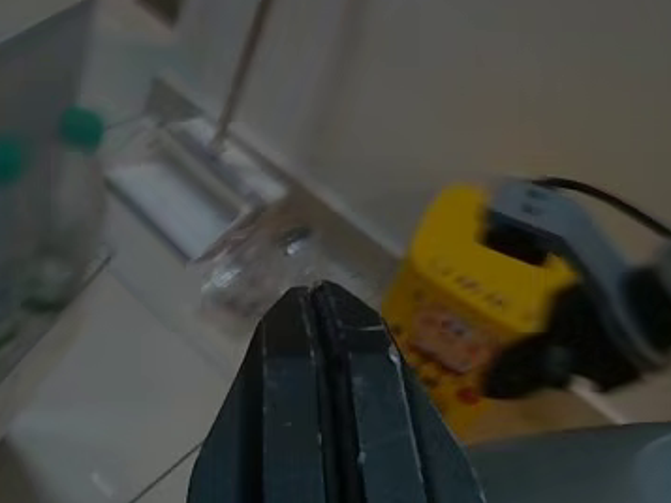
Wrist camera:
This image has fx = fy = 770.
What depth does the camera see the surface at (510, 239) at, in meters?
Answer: 0.432 meters.
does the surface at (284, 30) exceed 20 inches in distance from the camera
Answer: Yep.
